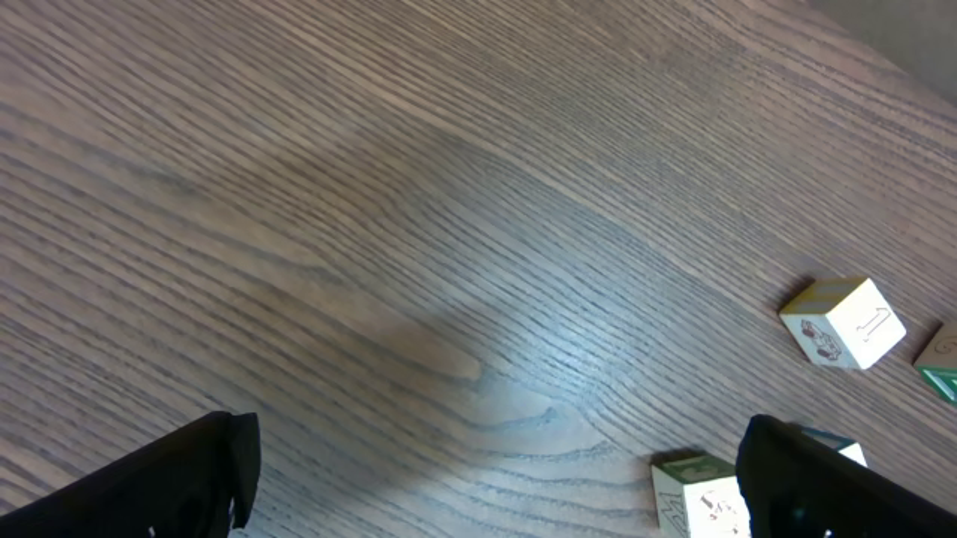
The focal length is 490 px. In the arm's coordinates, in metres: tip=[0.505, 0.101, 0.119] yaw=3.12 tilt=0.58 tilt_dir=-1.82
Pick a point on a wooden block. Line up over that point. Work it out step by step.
Wooden block: pixel (935, 365)
Spot straight below the gripper: (437, 375)
Gap right in the image ≈ 0.246 m
Gap up in the image ≈ 0.004 m
Image right, in the arm's axes = (cos(yaw), sin(yaw)) = (cos(3.12), sin(3.12)) = (-1.000, 0.022)
Image up, in the arm's axes = (-sin(yaw), cos(yaw)) = (-0.022, -1.000)
Move = gap right · image right + gap up · image up = 0.246 · (-1.000, 0.022) + 0.004 · (-0.022, -1.000) = (-0.246, 0.001) m
New position = tip + move = (0.505, 0.101) + (-0.246, 0.001) = (0.259, 0.102) m
Length of the move = √((-0.246)² + 0.001²) = 0.246 m
Lined up to begin with (within 0.02 m)? 0.246 ≥ 0.02, so no
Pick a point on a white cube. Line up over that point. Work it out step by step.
White cube: pixel (842, 322)
Spot straight below the gripper: (437, 375)
Gap right in the image ≈ 0.175 m
Gap up in the image ≈ 0.026 m
Image right, in the arm's axes = (cos(yaw), sin(yaw)) = (cos(3.12), sin(3.12)) = (-1.000, 0.022)
Image up, in the arm's axes = (-sin(yaw), cos(yaw)) = (-0.022, -1.000)
Move = gap right · image right + gap up · image up = 0.175 · (-1.000, 0.022) + 0.026 · (-0.022, -1.000) = (-0.176, -0.022) m
New position = tip + move = (0.505, 0.101) + (-0.176, -0.022) = (0.329, 0.079) m
Length of the move = √((-0.176)² + (-0.022)²) = 0.177 m
Lined up to begin with (within 0.02 m)? 0.177 ≥ 0.02, so no
